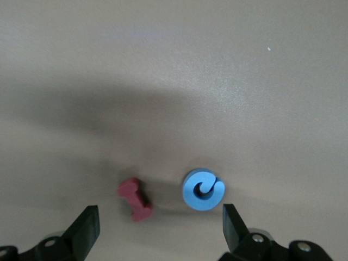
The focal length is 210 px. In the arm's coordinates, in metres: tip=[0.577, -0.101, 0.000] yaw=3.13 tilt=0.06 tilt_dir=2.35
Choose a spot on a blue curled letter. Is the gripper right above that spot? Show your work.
Blue curled letter: at (202, 189)
Going straight down, the gripper lands at: (161, 202)
Error right in the image ≈ 0.033 m
Error up in the image ≈ 0.014 m
Image right, in the arm's axes = (cos(yaw), sin(yaw)) = (cos(3.13), sin(3.13)) = (-1.000, 0.012)
Image up, in the arm's axes = (-sin(yaw), cos(yaw)) = (-0.012, -1.000)
Move = error right × image right + error up × image up = 0.033 × (-1.000, 0.012) + 0.014 × (-0.012, -1.000) = (-0.033, -0.014) m
New position = tip + move = (0.577, -0.101) + (-0.033, -0.014) = (0.544, -0.115) m
Length of the move = √((-0.033)² + (-0.014)²) = 0.036 m
Lined up (within 0.02 m)? 0.036 ≥ 0.02, so no
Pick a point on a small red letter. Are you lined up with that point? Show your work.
Small red letter: at (135, 199)
Going straight down, the gripper lands at: (161, 202)
Error right in the image ≈ -0.019 m
Error up in the image ≈ 0.008 m
Image right, in the arm's axes = (cos(yaw), sin(yaw)) = (cos(3.13), sin(3.13)) = (-1.000, 0.012)
Image up, in the arm's axes = (-sin(yaw), cos(yaw)) = (-0.012, -1.000)
Move = error right × image right + error up × image up = -0.019 × (-1.000, 0.012) + 0.008 × (-0.012, -1.000) = (0.019, -0.008) m
New position = tip + move = (0.577, -0.101) + (0.019, -0.008) = (0.596, -0.109) m
Length of the move = √(0.019² + (-0.008)²) = 0.021 m
Lined up (within 0.02 m)? 0.021 ≥ 0.02, so no
